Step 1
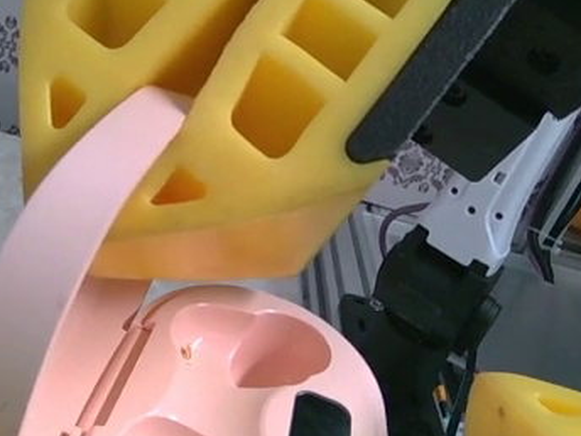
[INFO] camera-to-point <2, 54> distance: 74 cm
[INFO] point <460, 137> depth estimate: 14 cm
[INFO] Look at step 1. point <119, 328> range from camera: 10 cm
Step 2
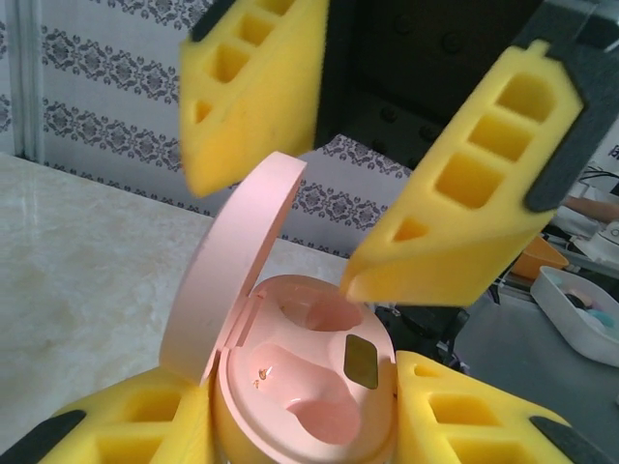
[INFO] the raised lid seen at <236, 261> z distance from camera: 7 cm
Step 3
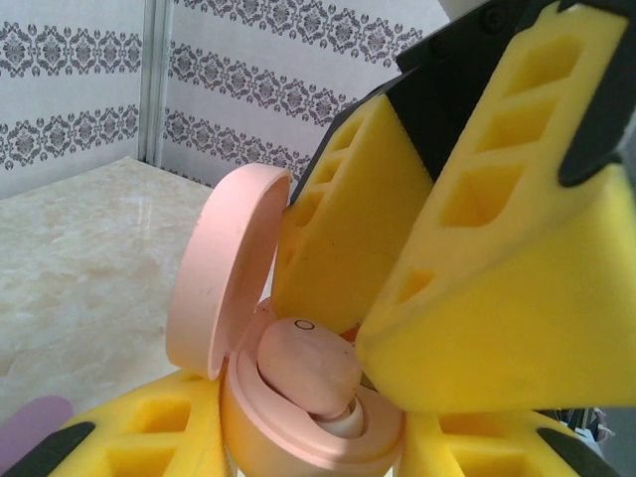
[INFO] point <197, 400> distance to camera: 7 cm
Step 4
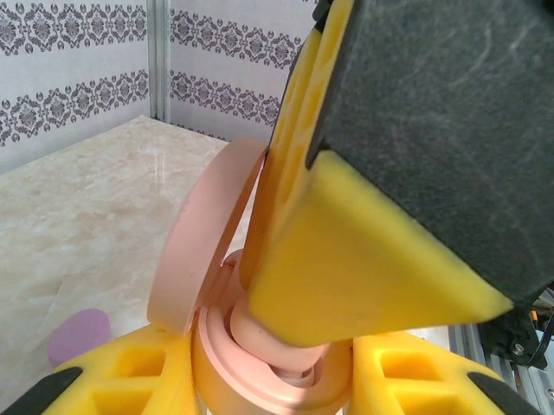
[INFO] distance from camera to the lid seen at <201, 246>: 6 cm
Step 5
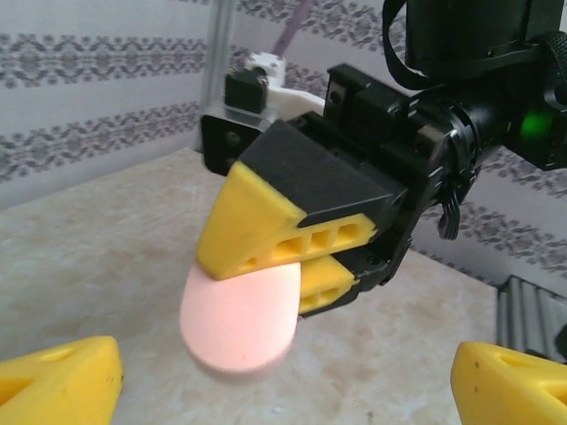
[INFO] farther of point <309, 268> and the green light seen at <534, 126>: The green light seen at <534, 126>
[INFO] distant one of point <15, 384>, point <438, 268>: Point <438, 268>
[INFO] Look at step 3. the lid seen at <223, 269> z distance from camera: 6 cm
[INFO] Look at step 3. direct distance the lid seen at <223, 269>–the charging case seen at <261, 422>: 3 cm
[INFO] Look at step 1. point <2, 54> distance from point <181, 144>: 76 cm
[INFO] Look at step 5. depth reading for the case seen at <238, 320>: 13 cm
